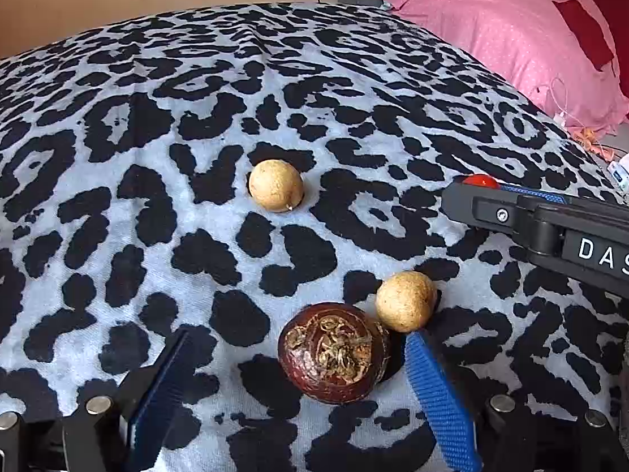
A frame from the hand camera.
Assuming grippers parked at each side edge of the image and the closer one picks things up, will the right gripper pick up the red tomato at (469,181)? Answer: yes
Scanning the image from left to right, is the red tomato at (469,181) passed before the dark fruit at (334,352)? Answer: no
